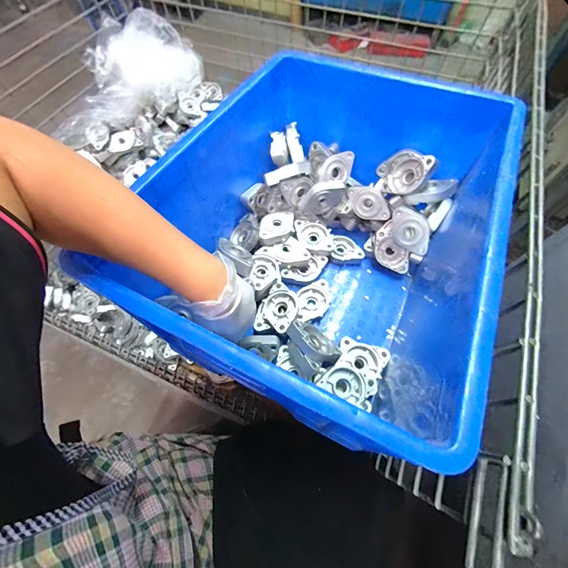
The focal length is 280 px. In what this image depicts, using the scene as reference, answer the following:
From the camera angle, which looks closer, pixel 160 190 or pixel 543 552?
pixel 543 552

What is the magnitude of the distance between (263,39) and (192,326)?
1.090 metres

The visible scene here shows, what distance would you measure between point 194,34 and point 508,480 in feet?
4.502

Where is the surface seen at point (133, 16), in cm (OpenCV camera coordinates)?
(-47.0, -83.4, 86.1)

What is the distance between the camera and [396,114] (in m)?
0.515

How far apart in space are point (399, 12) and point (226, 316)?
924 millimetres

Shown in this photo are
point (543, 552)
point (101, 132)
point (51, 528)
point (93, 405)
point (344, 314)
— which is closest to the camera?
point (51, 528)

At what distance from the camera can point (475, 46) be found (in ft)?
2.337

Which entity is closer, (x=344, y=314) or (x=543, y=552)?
(x=543, y=552)

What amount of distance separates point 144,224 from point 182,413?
0.972 metres

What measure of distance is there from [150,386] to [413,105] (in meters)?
1.183

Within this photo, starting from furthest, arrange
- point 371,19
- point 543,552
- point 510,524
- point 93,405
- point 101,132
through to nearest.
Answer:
point 93,405, point 101,132, point 371,19, point 543,552, point 510,524

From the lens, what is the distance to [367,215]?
1.920 feet

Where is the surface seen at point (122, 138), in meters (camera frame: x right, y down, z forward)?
(-0.553, -0.498, 0.948)

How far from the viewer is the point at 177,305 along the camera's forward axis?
29.9 cm

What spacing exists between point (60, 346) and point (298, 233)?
1.116 metres

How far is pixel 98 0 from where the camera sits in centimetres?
90.3

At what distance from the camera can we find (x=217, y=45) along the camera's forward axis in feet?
3.252

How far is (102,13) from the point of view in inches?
36.09

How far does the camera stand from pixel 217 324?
1.078 feet

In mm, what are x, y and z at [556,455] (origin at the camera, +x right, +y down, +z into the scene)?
(243, 153, 247)

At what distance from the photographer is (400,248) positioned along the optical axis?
0.577 meters

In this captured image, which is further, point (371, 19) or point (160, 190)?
point (371, 19)
